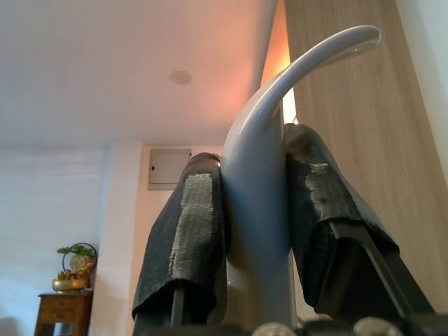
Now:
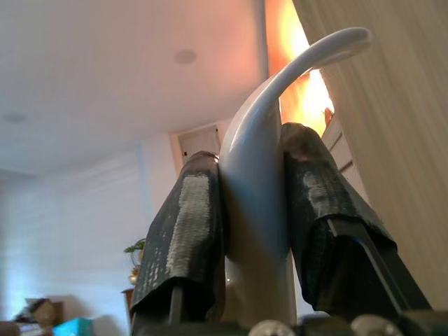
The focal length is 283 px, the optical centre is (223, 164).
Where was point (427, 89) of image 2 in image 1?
[386, 173]
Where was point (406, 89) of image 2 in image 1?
[369, 168]
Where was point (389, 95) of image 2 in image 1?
[354, 169]
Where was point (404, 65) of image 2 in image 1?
[373, 147]
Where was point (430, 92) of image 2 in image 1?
[389, 176]
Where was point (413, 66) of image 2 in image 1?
[379, 150]
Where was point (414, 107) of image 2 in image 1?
[373, 186]
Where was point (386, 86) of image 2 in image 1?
[354, 160]
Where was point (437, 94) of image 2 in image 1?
[393, 179]
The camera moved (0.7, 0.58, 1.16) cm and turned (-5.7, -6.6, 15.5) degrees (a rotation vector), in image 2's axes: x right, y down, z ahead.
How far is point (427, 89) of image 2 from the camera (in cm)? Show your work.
Same point in image 1: (386, 173)
Lens distortion: small
Without the rotation = (386, 173) rotated by (5.7, 6.6, -15.5) degrees = (426, 92)
Parallax in y = 92 - 89 = 3 px, too small to triangulate
Estimated depth ≈ 78.6 cm
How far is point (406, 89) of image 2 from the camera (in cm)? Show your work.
Same point in image 1: (369, 168)
Lens distortion: small
Without the rotation = (369, 168) rotated by (5.7, 6.6, -15.5) degrees = (406, 92)
Parallax in y = 92 - 89 = 3 px, too small to triangulate
Estimated depth ≈ 79.6 cm
